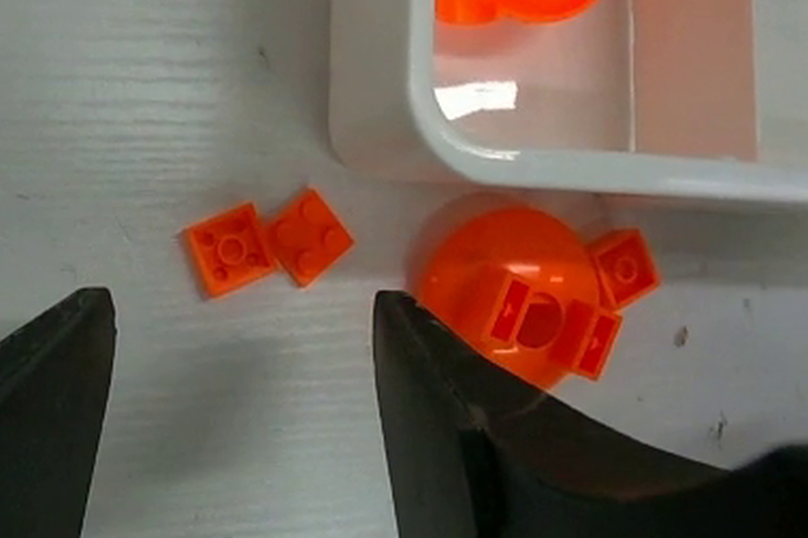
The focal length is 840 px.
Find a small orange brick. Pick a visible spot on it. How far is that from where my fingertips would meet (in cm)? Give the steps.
Where the fingertips would meet: pixel (253, 308), depth ≈ 14.9 cm
Small orange brick: pixel (308, 238), depth ≈ 18.4 cm
Ahead = object depth - fingertip depth = 18.4 - 14.9 = 3.5 cm
Right of the fingertips ≈ 1.1 cm
Down from the fingertips ≈ -1.2 cm
Straight-line distance = √(ahead² + right² + down²) = √(3.5² + 1.1² + (-1.2)²) = 3.9 cm
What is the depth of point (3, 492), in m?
0.09
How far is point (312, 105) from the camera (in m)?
0.19
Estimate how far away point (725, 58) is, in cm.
18.1
